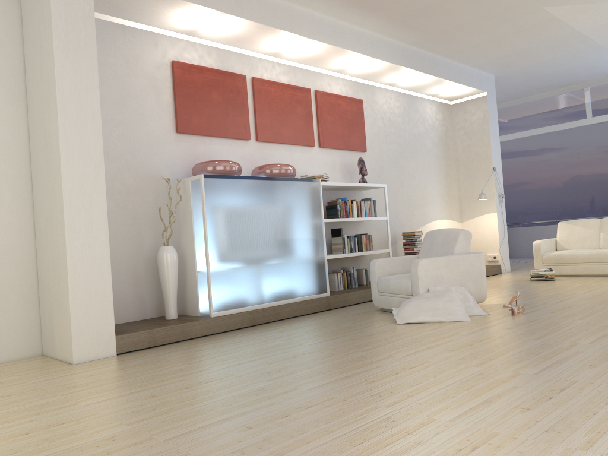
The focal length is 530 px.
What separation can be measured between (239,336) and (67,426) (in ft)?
7.58

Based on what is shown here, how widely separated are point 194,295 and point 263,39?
310 cm

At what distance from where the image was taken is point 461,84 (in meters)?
8.75

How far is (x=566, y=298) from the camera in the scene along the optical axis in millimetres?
5755

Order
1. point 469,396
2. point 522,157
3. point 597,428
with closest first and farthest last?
1. point 597,428
2. point 469,396
3. point 522,157

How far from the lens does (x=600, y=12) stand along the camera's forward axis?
7.03 m

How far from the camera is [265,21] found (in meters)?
5.79

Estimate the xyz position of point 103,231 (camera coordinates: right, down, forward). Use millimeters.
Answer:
(-1666, 27, 4378)

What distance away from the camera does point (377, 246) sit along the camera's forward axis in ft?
26.3

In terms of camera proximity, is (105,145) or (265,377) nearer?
(265,377)

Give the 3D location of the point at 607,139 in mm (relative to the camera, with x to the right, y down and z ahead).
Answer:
(8761, -2544, 15190)

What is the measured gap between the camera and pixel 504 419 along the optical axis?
90.3 inches

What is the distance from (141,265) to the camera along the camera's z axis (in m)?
5.35

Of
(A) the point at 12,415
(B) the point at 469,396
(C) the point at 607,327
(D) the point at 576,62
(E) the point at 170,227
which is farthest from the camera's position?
(D) the point at 576,62

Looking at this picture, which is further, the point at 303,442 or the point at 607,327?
the point at 607,327

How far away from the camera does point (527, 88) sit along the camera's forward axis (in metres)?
10.7

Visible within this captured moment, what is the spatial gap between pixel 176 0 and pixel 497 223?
6.64 metres

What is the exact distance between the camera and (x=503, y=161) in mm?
15481

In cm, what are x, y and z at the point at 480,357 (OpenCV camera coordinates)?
(115, 84, 343)

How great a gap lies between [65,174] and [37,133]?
0.66 m

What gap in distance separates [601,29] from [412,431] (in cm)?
763

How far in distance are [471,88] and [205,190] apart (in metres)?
5.83

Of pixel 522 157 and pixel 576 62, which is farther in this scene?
pixel 522 157
